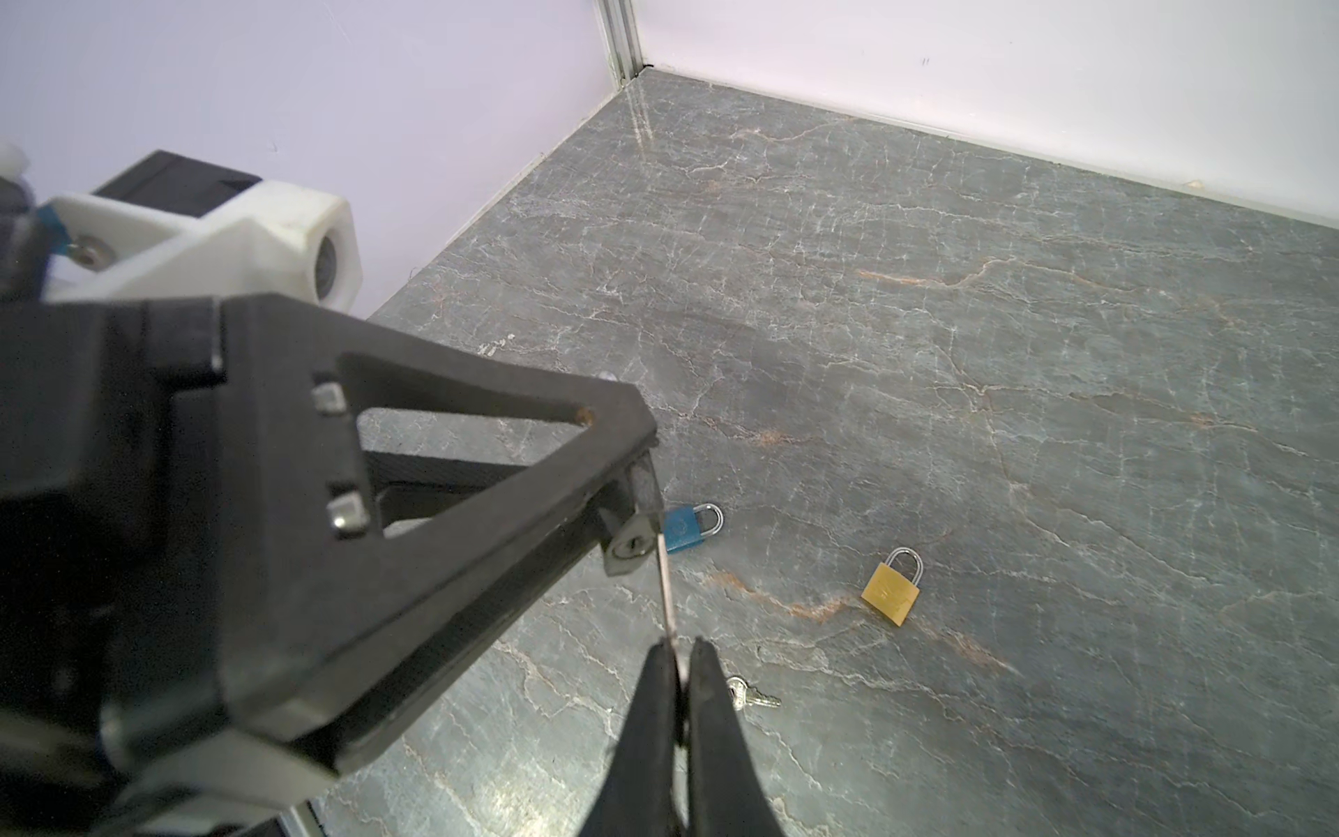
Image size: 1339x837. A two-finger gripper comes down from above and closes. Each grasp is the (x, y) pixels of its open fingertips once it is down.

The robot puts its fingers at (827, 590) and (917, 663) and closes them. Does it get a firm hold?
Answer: No

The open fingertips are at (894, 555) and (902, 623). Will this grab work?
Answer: No

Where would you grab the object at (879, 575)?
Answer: [[861, 557], [933, 609]]

